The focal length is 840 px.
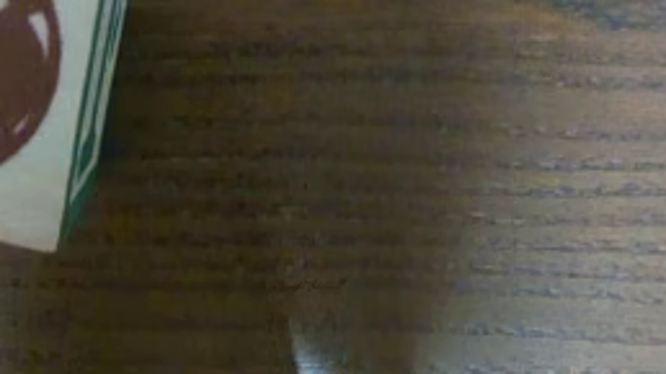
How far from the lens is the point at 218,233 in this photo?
98mm

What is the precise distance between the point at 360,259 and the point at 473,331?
0.68 inches

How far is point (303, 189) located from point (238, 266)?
0.012m

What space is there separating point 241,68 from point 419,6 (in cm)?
2.1

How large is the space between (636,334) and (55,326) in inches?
2.82

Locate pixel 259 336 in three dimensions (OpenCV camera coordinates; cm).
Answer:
(-0.9, 1.8, 10.2)

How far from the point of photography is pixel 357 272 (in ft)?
0.336

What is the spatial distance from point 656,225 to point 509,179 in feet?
0.063

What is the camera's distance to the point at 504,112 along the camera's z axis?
0.101m

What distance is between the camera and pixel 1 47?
6.0 cm

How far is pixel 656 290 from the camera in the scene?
0.359 ft

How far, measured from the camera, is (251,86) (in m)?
0.095

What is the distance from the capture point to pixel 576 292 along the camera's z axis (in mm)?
108

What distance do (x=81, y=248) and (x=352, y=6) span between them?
4.1 centimetres

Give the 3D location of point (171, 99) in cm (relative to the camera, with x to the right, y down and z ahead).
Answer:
(-1.8, -1.0, 9.4)

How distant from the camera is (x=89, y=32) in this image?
6.1 centimetres

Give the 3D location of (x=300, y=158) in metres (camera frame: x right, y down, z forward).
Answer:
(-0.004, -0.003, 0.098)

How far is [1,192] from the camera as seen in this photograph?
0.206 ft
